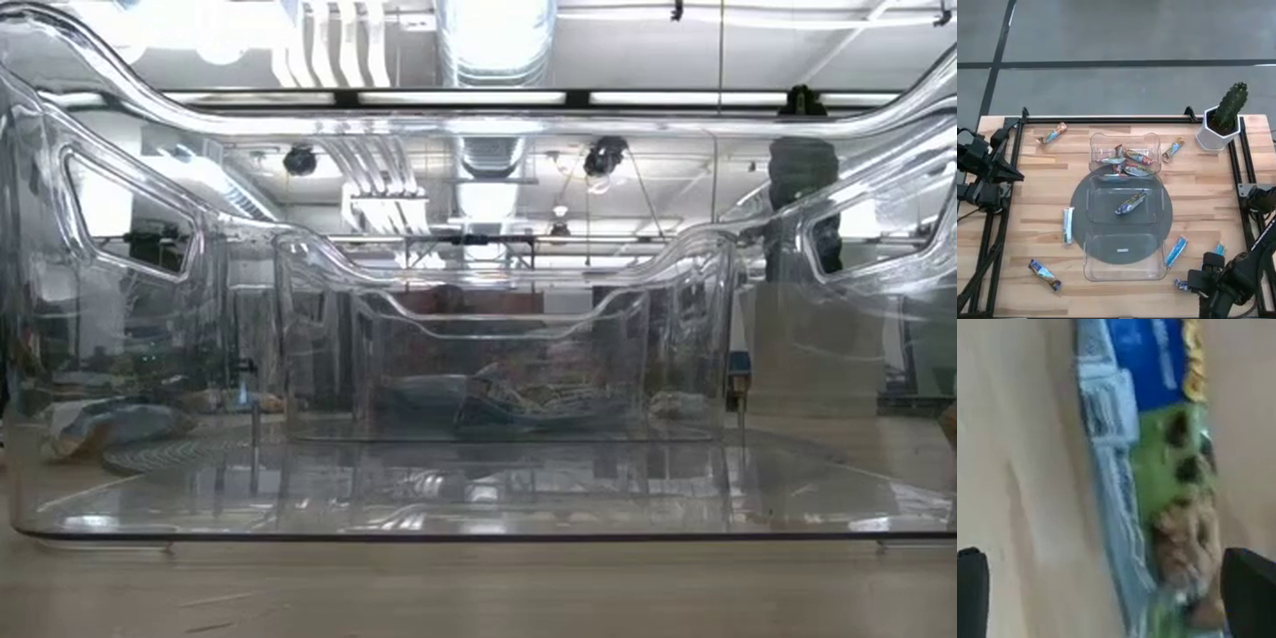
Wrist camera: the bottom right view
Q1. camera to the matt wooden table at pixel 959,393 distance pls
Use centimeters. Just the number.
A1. 15.3

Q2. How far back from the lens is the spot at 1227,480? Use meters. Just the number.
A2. 0.156

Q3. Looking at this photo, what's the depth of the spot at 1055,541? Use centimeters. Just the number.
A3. 16.2

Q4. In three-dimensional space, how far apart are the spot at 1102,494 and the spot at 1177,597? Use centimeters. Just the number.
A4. 3.3

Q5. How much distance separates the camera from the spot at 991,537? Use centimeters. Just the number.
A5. 16.2

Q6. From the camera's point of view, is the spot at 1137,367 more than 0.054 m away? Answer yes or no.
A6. Yes

